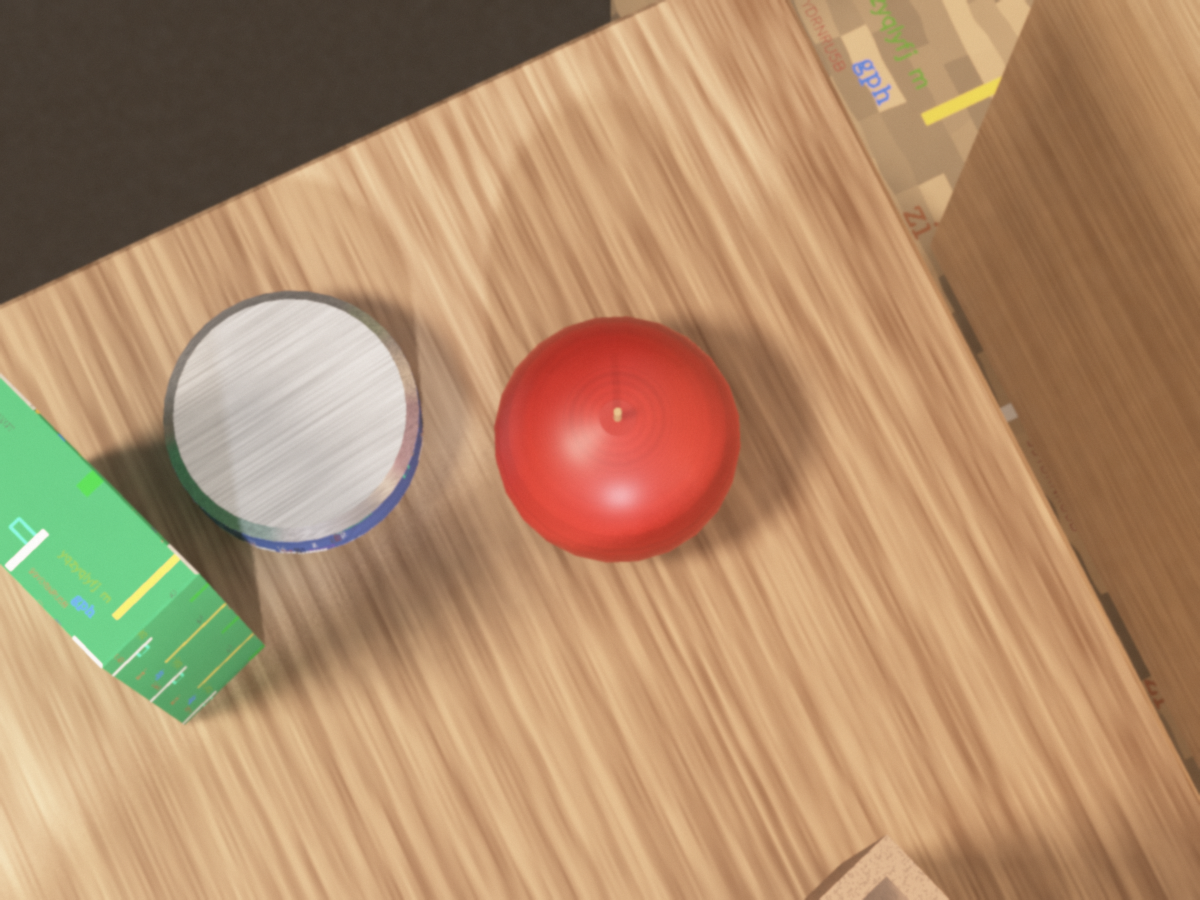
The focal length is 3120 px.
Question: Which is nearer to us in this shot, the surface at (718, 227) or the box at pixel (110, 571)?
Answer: box at pixel (110, 571)

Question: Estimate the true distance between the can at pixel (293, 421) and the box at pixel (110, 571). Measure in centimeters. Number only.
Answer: 16.2

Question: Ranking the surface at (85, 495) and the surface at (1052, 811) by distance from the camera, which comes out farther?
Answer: surface at (1052, 811)

